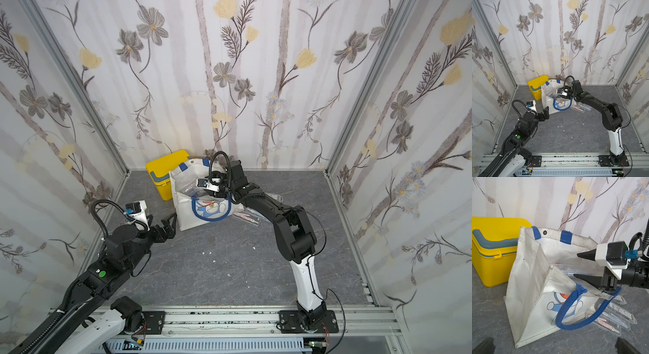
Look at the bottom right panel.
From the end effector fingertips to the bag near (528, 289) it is 18.6 centimeters.
